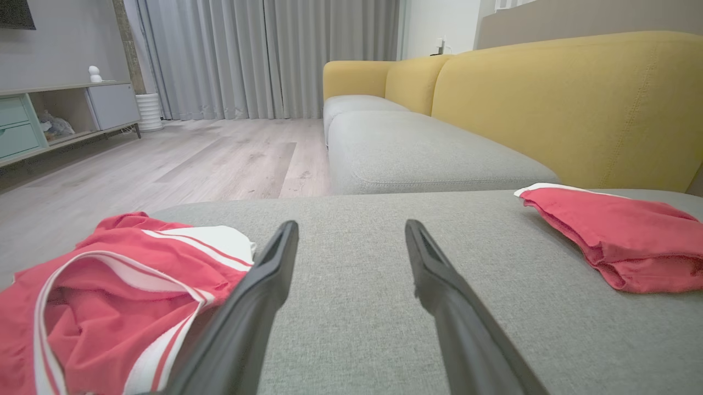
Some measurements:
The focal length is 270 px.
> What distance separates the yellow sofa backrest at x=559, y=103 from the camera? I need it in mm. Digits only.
720
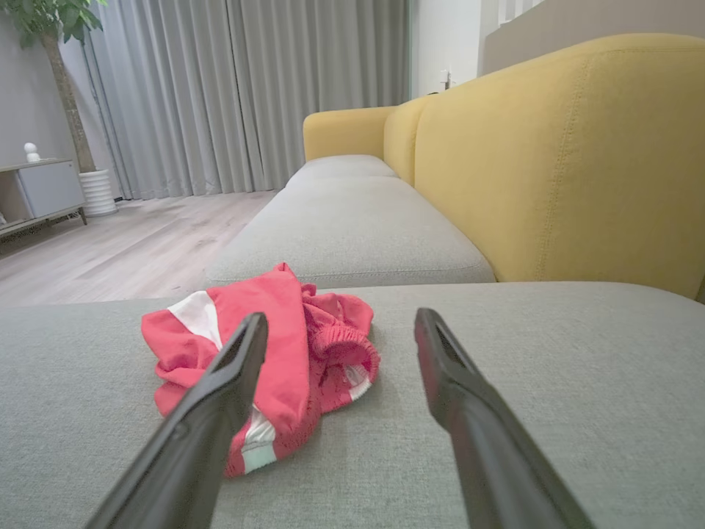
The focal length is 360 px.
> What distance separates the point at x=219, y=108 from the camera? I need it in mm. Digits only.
3472
